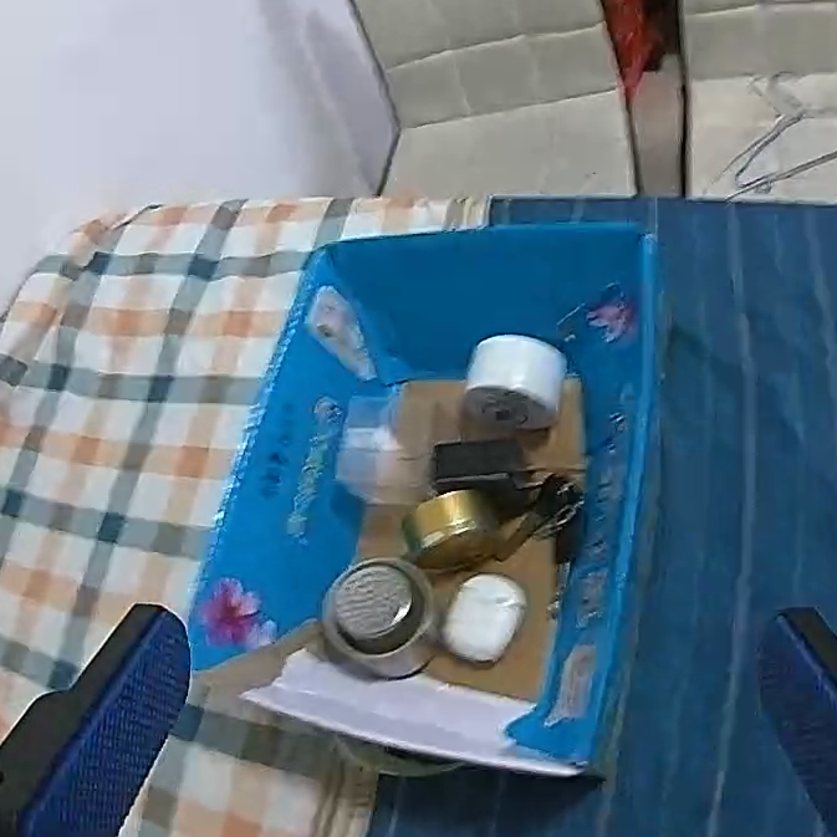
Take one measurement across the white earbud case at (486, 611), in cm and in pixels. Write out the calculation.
True size ≈ 6.1 cm
Endpoints: (458, 659), (507, 578)
Size in the image = sqrt((507 - 458)^2 + (659 - 578)^2) = 95 px
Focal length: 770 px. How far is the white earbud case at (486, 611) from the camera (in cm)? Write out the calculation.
Depth = focal length * true size / size in the image = 770 * 6.1 / 95 = 49.4 cm
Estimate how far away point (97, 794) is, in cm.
8.5
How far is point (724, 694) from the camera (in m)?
0.427
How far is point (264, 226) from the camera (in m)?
0.775
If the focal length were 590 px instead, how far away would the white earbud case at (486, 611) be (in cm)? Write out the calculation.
Depth = focal length * true size / size in the image = 590 * 6.1 / 95 = 37.9 cm
